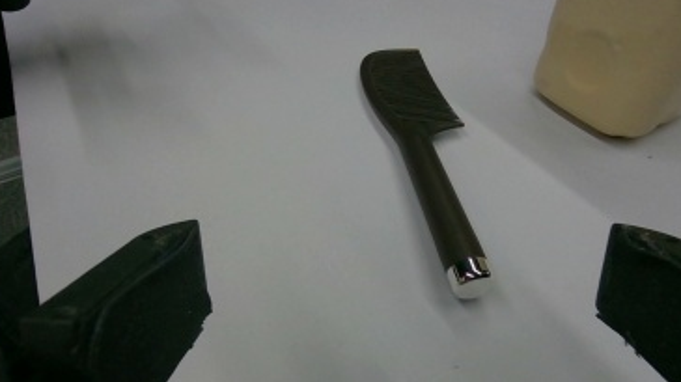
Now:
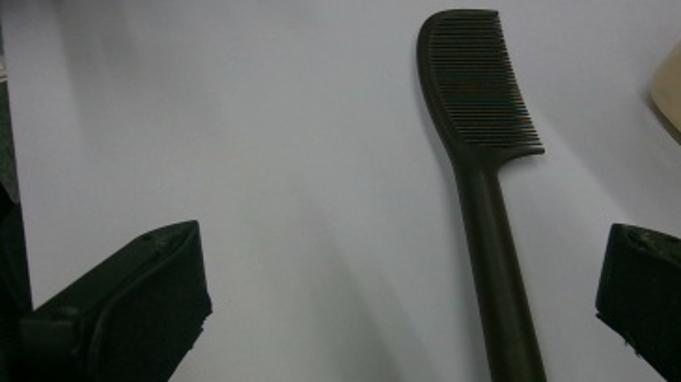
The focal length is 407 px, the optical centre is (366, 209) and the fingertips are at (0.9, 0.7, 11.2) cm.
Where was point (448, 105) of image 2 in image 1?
[388, 100]
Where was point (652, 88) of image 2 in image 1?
[535, 83]
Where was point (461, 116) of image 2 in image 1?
[399, 106]
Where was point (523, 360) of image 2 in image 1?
[462, 241]
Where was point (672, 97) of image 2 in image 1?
[547, 81]
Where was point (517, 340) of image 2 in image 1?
[457, 230]
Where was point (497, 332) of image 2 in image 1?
[441, 229]
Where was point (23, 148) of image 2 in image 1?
[30, 161]
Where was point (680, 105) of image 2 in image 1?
[552, 84]
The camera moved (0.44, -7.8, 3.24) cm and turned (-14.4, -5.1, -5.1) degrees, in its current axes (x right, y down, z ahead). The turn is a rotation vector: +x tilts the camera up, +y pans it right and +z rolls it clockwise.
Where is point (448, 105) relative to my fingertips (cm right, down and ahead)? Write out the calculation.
In image 1: (388, 100)
Lens distortion: small
Without the rotation = (388, 100) rotated by (14.4, 5.1, 5.1) degrees = (445, -18)
Parallax in y = -18 - 105 = -123 px
Pixels from centre = -18 - 209 = -227 px
Depth = (focal length * move down - pixels from centre * move ahead) / parallax = (407 * (-7.8) - (-227) * 3.24) / (-123) = (-3174.6 - (-735.48)) / (-123) = -2439.12 / (-123) = 19.8 cm
Right of the camera = (x - centre x) * depth / focal length = (448 - 366) * 19.8 / 407 = 4.0 cm
Down from the camera = (y - centre y) * depth / focal length = (105 - 209) * 19.8 / 407 = -5.1 cm
Offset = (right, down, depth) - fingertips = (4.0, -5.1, 19.8) - (0.9, 0.7, 11.2) = (3.1, -5.8, 8.6) cm
Would closing now pinch that exact spot? no
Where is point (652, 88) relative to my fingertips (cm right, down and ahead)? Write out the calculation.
In image 1: (535, 83)
Lens distortion: small
Without the rotation = (535, 83) rotated by (14.4, 5.1, 5.1) degrees = (621, -30)
Parallax in y = -30 - 88 = -118 px
Pixels from centre = -30 - 209 = -239 px
Depth = (focal length * move down - pixels from centre * move ahead) / parallax = (407 * (-7.8) - (-239) * 3.24) / (-118) = (-3174.6 - (-774.36)) / (-118) = -2400.24 / (-118) = 20.3 cm
Right of the camera = (x - centre x) * depth / focal length = (652 - 366) * 20.3 / 407 = 14.3 cm
Down from the camera = (y - centre y) * depth / focal length = (88 - 209) * 20.3 / 407 = -6.0 cm
Offset = (right, down, depth) - fingertips = (14.3, -6.0, 20.3) - (0.9, 0.7, 11.2) = (13.4, -6.7, 9.1) cm
Would closing now pinch that exact spot? no
